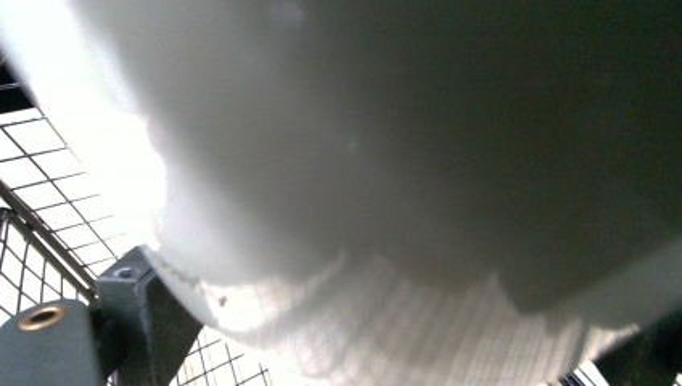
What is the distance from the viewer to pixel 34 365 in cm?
5.3

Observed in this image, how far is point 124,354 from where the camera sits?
6.8 centimetres

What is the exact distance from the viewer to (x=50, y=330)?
0.060 m

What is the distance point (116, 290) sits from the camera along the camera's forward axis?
6.5 centimetres

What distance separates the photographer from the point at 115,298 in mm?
66

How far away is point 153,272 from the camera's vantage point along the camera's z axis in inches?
2.74

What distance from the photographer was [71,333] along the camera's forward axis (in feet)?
0.193

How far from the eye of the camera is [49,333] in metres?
0.059

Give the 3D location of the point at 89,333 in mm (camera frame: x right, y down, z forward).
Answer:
(-43, 24, 59)

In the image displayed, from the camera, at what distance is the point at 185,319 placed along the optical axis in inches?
3.10
